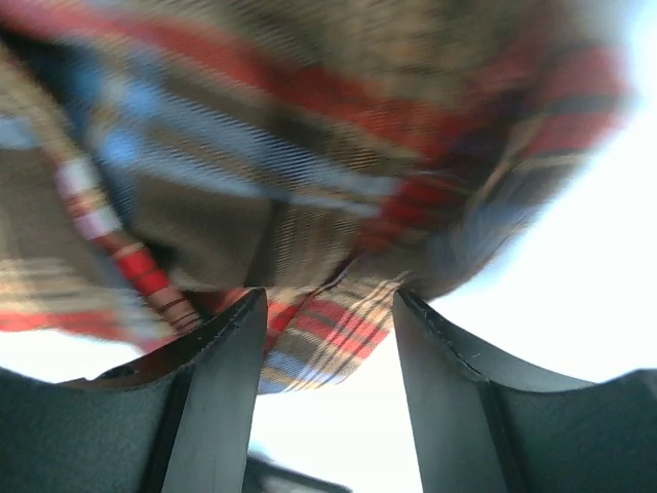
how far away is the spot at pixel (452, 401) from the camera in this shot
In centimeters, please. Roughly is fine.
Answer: Its depth is about 8 cm.
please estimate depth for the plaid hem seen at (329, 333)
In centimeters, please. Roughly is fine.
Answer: Maybe 17 cm.
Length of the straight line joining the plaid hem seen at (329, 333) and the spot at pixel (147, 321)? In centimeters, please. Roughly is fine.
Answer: About 7 cm.
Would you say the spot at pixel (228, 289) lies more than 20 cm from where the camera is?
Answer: no
